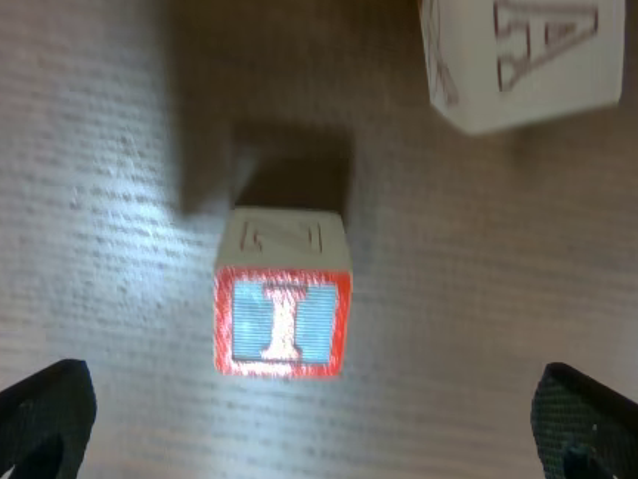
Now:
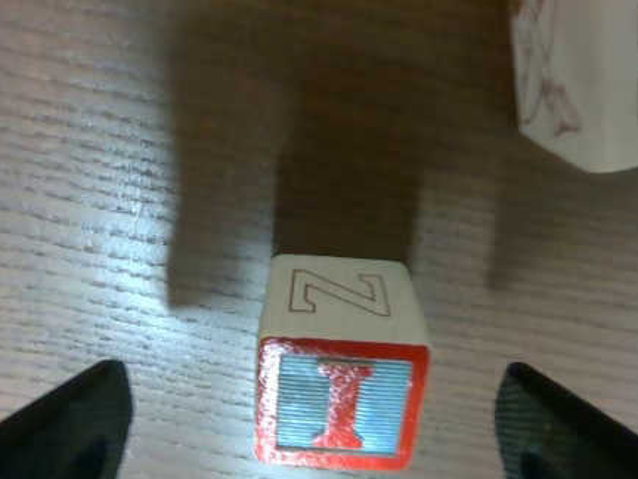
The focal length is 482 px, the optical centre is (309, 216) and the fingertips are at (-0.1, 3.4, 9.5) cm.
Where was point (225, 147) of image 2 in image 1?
[192, 118]
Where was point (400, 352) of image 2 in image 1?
[329, 279]
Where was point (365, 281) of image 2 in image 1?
[304, 227]
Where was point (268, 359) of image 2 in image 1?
[223, 288]
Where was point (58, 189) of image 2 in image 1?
[45, 156]
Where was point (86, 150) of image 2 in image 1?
[69, 121]
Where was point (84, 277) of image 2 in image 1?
[70, 230]
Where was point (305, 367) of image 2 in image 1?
[253, 292]
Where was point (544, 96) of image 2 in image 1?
[439, 75]
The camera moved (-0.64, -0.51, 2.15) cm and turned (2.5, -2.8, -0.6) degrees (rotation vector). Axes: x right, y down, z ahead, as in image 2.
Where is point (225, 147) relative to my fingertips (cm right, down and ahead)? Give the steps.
In image 1: (192, 118)
Lens distortion: small
Without the rotation = (192, 118) rotated by (-2.5, 2.8, 0.6) degrees = (218, 140)
Disparity in x = 218 − 225 = -7 px, too small to triangulate
Depth by eye ≈ 9.8 cm
Right of the camera = (x − centre x) × depth ÷ focal length = (225 − 309) × 9.8 ÷ 482 = -1.7 cm
Down from the camera = (y − centre y) × depth ÷ focal length = (147 − 216) × 9.8 ÷ 482 = -1.4 cm
Offset = (right, down, depth) − fingertips = (-1.7, -1.4, 9.8) − (-0.1, 3.4, 9.5) = (-1.6, -4.8, 0.3) cm
Between the fingers? no
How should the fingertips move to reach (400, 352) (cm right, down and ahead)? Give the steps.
In image 1: (329, 279)
Lens distortion: small
Without the rotation = (329, 279) rotated by (-2.5, 2.8, 0.6) degrees = (352, 301)
Disparity in y = 301 − 352 = -51 px
Pixels from centre = 301 − 216 = 85 px
Depth = (focal length × move down − pixels from centre × move ahead) ÷ disparity = (482 × (-0.51) − 85 × 2.15) ÷ (-51) = (-245.82 − 182.75) ÷ (-51) = -428.57 ÷ (-51) = 8.4 cm
Right of the camera = (x − centre x) × depth ÷ focal length = (400 − 309) × 8.4 ÷ 482 = 1.6 cm
Down from the camera = (y − centre y) × depth ÷ focal length = (352 − 216) × 8.4 ÷ 482 = 2.4 cm
Offset = (right, down, depth) − fingertips = (1.6, 2.4, 8.4) − (-0.1, 3.4, 9.5) = (1.7, -1.0, -1.1) cm
Between the fingers? maybe
